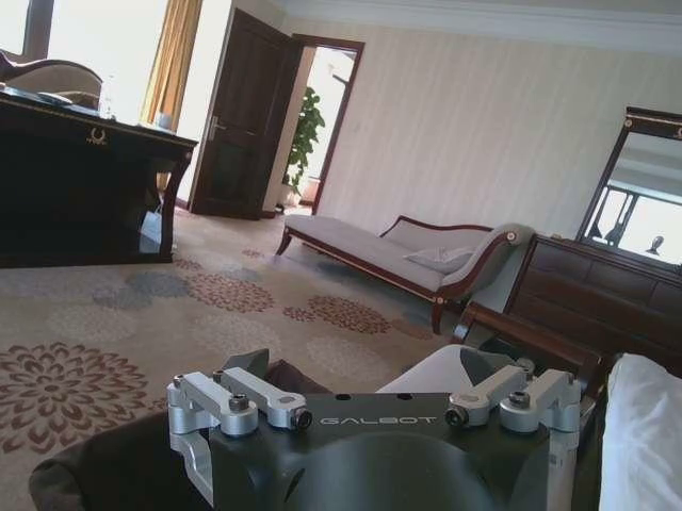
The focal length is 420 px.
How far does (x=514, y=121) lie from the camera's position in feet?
10.812

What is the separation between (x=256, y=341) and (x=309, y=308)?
26.41 inches

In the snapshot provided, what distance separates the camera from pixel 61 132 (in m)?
1.926

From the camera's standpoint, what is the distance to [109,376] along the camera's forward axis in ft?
4.738

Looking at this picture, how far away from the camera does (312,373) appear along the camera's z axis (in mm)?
1891

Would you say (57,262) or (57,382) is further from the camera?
(57,262)

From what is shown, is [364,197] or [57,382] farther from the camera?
[364,197]

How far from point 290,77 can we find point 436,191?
197.8 cm

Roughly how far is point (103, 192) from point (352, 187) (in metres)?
2.215

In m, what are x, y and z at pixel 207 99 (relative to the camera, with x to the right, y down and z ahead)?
(-1.247, -1.501, 3.885)

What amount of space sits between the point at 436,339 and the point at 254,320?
1259 mm

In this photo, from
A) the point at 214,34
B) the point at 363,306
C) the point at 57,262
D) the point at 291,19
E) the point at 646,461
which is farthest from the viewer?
the point at 291,19

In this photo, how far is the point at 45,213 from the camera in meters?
2.240

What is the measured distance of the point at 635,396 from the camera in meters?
1.004

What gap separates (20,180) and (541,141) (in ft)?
11.033

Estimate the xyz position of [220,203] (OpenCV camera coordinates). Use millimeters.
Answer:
(-1243, -586, 4297)

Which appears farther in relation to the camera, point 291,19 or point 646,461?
point 291,19

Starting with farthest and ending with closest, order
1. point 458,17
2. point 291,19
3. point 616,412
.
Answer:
point 291,19 → point 458,17 → point 616,412

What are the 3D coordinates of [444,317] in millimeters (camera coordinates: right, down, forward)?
(817, 450, 3332)

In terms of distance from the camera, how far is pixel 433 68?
11.808 feet

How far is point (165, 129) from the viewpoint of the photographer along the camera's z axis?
245.0cm

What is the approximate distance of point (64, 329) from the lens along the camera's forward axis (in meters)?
1.625

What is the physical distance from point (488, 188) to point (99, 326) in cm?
290.4
